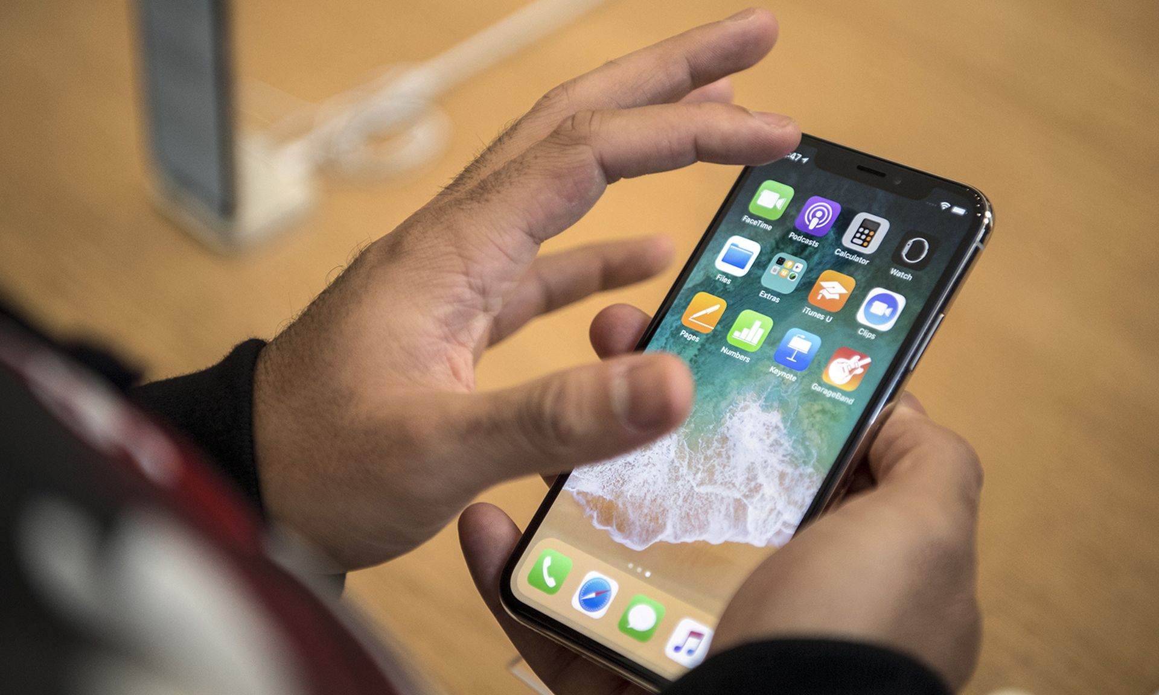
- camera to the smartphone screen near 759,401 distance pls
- 295 mm
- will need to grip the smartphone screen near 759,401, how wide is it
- 54 mm
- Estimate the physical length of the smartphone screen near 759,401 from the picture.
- 132 mm
